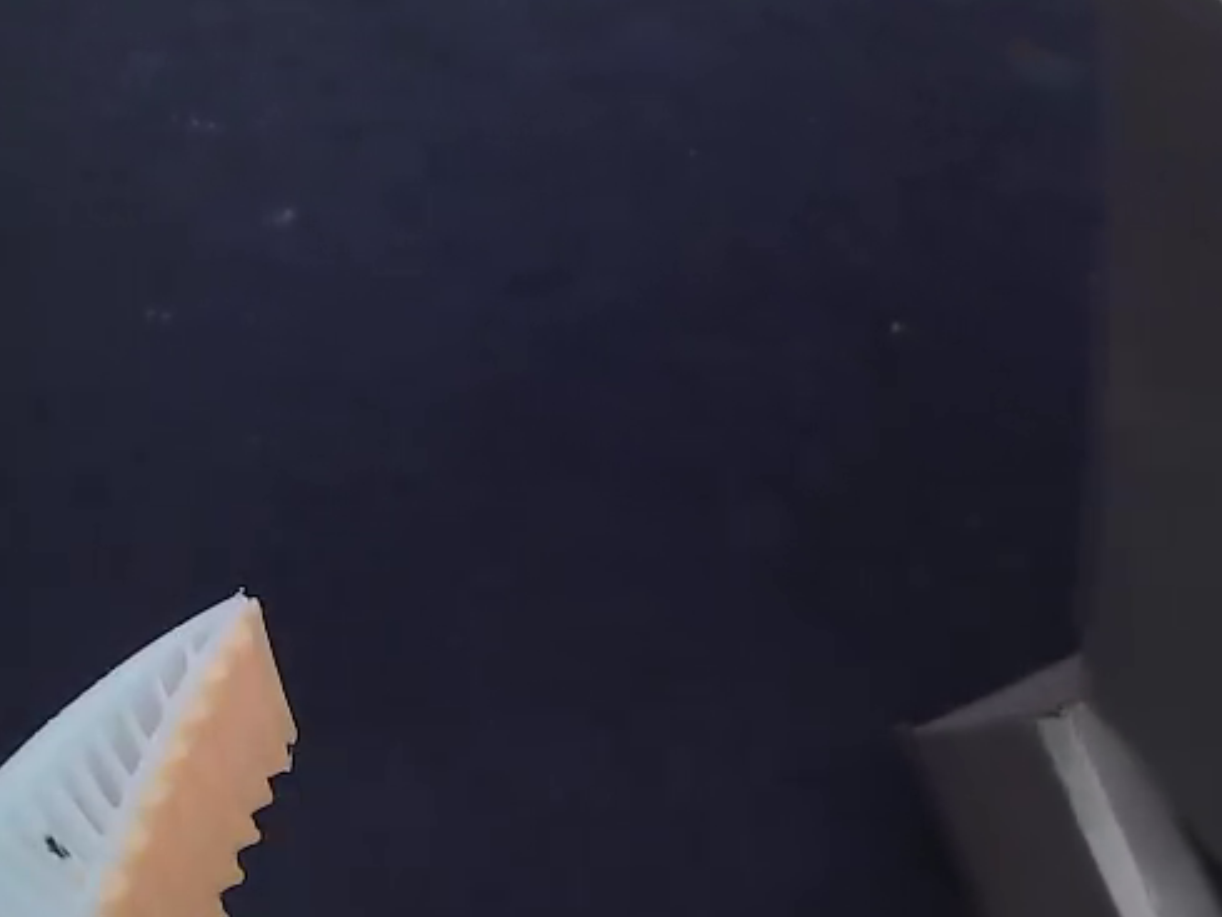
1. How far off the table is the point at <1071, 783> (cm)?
9.2cm
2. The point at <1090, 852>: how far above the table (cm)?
9.3cm
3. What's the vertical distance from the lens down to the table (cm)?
28.3cm
